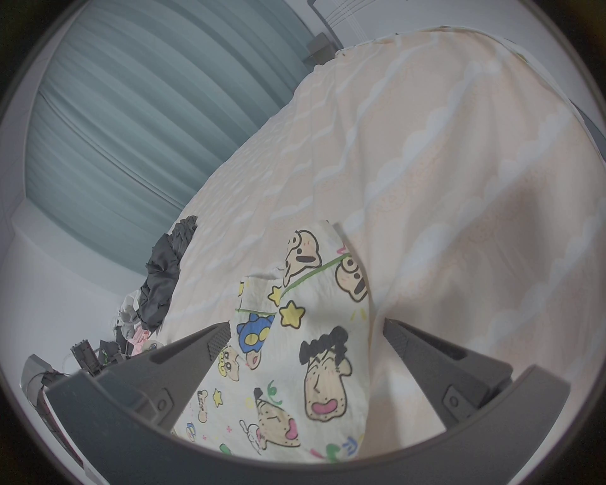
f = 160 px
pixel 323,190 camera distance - 7in
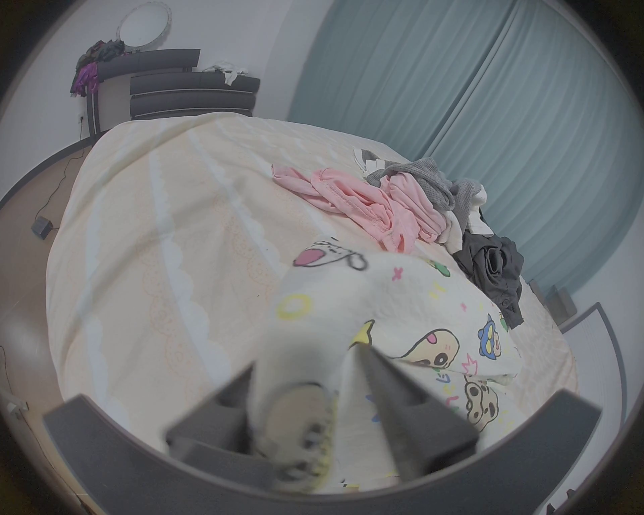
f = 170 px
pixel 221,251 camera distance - 5in
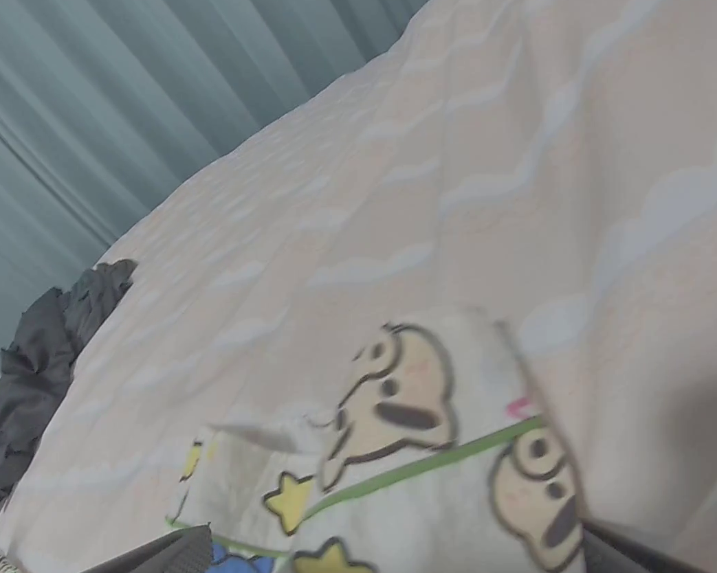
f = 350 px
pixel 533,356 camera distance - 4in
